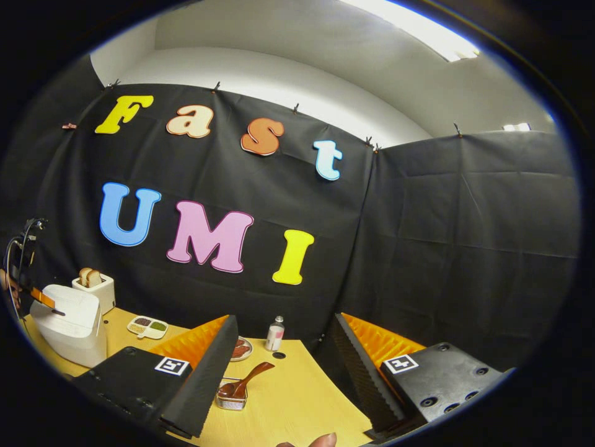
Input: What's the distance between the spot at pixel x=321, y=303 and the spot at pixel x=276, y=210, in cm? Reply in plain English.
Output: Measured point to point, the spot at pixel x=321, y=303 and the spot at pixel x=276, y=210 are 61.7 cm apart.
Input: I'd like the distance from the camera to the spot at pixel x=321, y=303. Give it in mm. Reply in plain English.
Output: The estimated depth of the spot at pixel x=321, y=303 from the camera is 1005 mm.
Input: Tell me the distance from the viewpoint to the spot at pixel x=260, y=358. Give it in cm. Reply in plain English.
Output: The depth of the spot at pixel x=260, y=358 is 57.5 cm.
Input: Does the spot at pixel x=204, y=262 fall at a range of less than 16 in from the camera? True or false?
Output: False.
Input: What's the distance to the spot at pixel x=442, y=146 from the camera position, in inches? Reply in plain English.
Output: The camera sees the spot at pixel x=442, y=146 at a depth of 32.5 in.
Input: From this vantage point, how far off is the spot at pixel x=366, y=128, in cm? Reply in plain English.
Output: Along the camera's viewing axis, the spot at pixel x=366, y=128 is 138.3 cm out.
